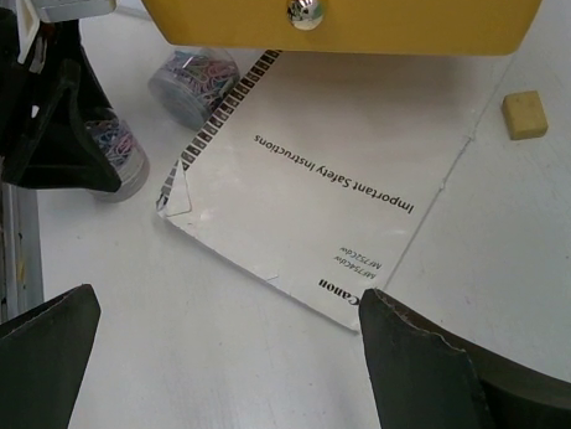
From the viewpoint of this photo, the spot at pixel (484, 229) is 335 millimeters away.
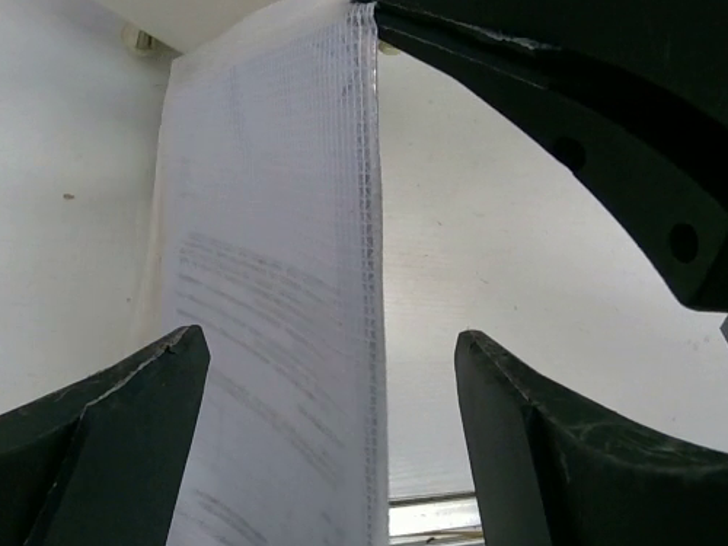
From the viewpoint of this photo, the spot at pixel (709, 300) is 98 millimeters away.
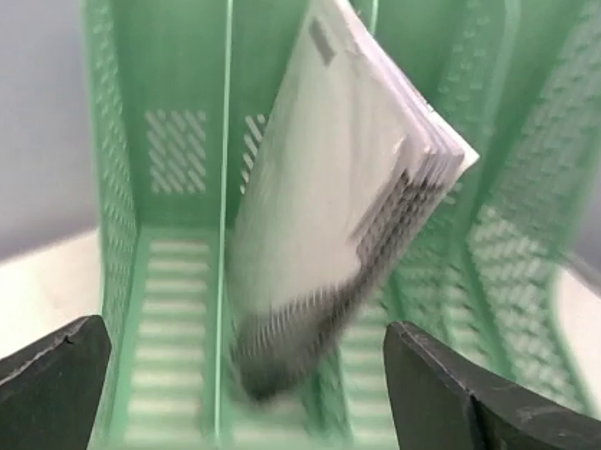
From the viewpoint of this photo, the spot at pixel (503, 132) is 480 millimeters away.
